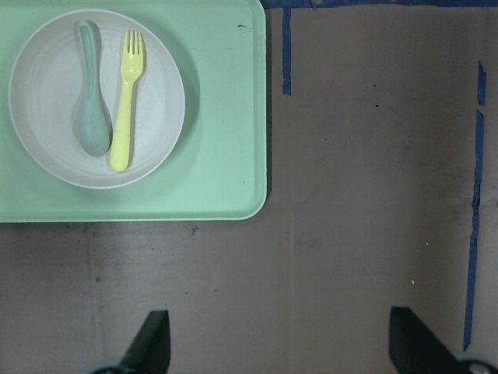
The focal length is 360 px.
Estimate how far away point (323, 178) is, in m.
0.446
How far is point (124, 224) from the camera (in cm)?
44.8
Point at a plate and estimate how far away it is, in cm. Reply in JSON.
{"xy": [45, 86], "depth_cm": 42.3}
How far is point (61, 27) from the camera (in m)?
0.404
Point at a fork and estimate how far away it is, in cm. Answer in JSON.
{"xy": [134, 54], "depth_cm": 41.6}
